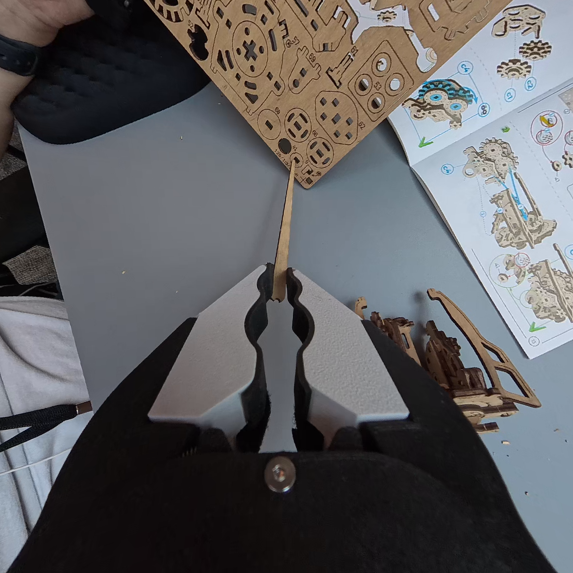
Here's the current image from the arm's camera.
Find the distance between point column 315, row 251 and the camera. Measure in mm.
195 mm
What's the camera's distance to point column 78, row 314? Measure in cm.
20.9 cm
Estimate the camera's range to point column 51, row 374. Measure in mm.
222 mm
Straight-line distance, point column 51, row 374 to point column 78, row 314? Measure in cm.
6.5 cm
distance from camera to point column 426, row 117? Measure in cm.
18.7 cm
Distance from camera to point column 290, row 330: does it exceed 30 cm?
no
